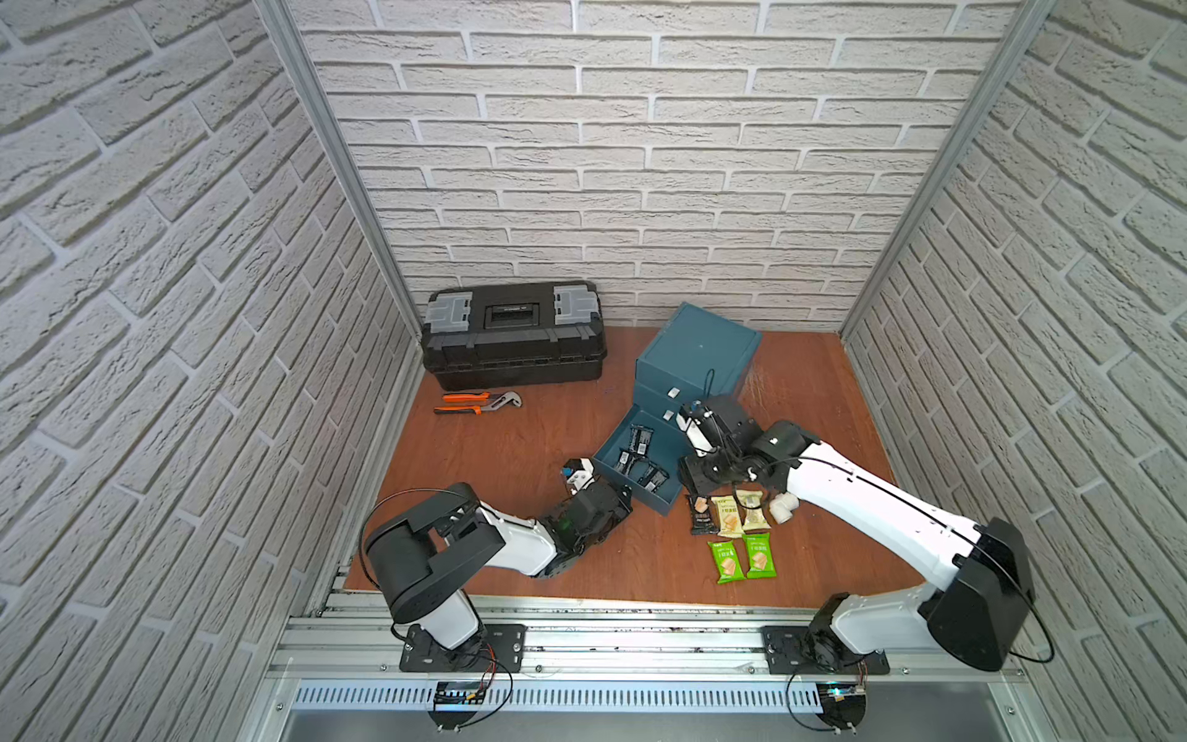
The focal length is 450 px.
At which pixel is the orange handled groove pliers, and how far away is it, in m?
(485, 400), 1.075 m
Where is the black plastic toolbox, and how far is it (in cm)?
(503, 335), 98.7 cm
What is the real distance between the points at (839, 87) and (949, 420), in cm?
66.6
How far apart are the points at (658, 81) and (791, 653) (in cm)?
101.4
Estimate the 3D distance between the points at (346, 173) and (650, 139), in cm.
61.3
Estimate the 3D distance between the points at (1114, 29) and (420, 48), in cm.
101.6
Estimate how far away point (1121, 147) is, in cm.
58.7
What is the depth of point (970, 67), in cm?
78.0
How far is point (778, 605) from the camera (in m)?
0.81
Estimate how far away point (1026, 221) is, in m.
0.72
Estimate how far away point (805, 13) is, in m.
0.72
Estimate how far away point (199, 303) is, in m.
0.59
